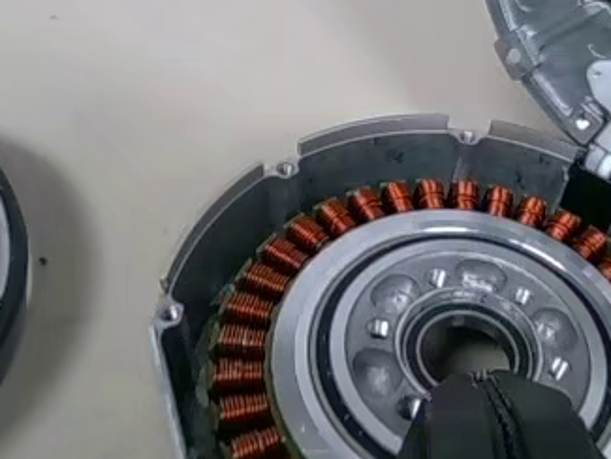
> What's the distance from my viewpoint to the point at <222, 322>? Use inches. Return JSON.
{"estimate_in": 4.6}
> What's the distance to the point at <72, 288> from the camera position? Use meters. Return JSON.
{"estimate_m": 0.145}
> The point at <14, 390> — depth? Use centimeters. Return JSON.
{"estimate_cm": 13.1}
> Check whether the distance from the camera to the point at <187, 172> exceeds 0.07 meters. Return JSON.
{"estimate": true}
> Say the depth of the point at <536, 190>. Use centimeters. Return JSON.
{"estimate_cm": 13.8}
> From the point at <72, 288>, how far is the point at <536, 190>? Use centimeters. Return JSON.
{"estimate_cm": 8.9}
